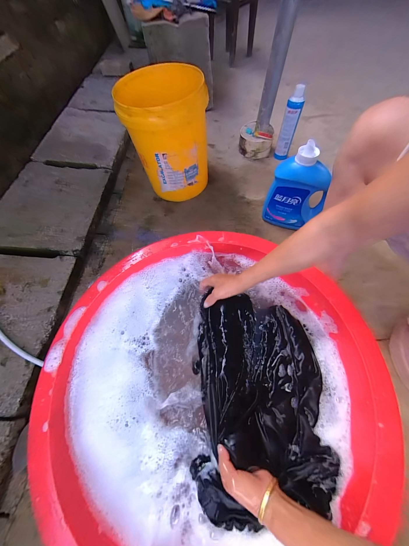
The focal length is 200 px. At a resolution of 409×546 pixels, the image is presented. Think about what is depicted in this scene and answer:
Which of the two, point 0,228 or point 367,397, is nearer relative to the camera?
point 367,397

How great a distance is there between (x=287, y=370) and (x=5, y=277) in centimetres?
93.2

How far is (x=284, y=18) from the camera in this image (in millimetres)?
671

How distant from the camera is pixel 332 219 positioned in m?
0.307

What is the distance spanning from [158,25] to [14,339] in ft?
5.063

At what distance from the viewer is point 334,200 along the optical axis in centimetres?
42.7

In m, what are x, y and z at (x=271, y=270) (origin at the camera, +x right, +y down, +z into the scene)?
(0.139, -0.005, 0.413)

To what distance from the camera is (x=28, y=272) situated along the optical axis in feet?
2.345

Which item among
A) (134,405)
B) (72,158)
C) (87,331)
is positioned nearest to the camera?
(134,405)

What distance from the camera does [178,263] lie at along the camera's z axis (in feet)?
1.946

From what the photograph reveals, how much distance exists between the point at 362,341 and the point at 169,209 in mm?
812

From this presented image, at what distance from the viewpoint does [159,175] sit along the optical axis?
0.803m

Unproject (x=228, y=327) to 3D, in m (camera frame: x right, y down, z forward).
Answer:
(0.062, 0.140, 0.511)

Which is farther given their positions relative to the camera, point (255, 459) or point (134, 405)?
point (134, 405)

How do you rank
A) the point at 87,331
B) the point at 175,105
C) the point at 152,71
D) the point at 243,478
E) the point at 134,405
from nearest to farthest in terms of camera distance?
the point at 243,478 < the point at 134,405 < the point at 87,331 < the point at 175,105 < the point at 152,71

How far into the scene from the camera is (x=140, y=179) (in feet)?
3.387

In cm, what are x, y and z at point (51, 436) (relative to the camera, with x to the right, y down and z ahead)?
(-29.9, 31.8, 39.0)

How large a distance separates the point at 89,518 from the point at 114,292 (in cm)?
43.0

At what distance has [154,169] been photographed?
793 mm

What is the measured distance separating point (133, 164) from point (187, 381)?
3.735 feet

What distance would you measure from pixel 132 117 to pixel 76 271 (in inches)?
22.67

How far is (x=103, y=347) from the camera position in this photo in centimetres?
49.3

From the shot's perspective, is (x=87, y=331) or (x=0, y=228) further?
(x=0, y=228)
